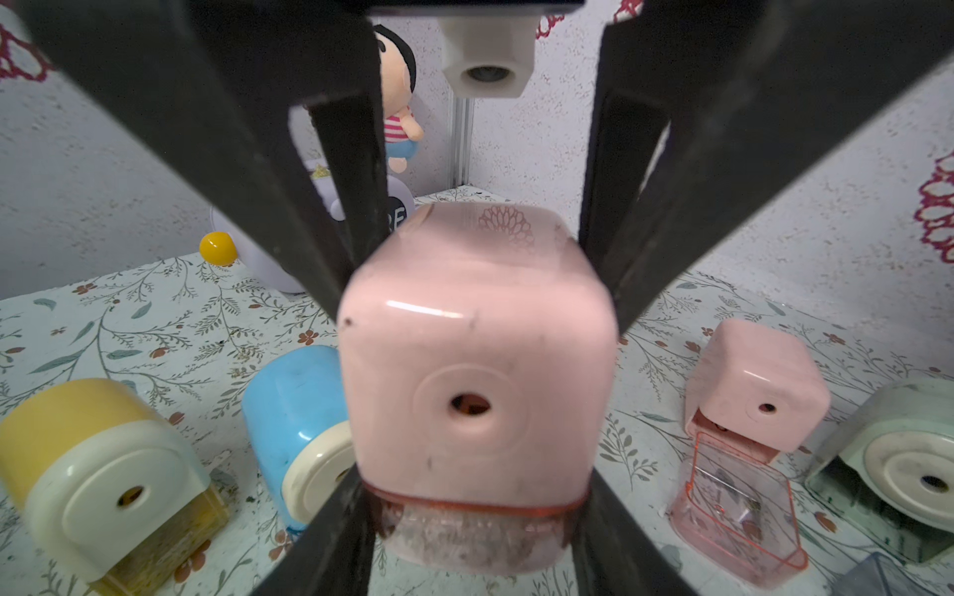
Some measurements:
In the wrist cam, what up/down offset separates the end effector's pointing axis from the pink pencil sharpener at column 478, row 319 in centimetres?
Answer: Up 5.9 centimeters.
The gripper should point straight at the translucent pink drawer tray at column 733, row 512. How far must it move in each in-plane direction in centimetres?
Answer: Right 16.8 centimeters / down 12.7 centimeters.
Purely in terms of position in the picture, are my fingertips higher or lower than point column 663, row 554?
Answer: Higher.
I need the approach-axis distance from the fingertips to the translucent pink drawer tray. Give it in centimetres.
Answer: 7.3 centimeters.
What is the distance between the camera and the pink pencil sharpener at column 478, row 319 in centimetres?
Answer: 5.7 centimeters.
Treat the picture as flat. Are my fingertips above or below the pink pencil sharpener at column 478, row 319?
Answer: Below.
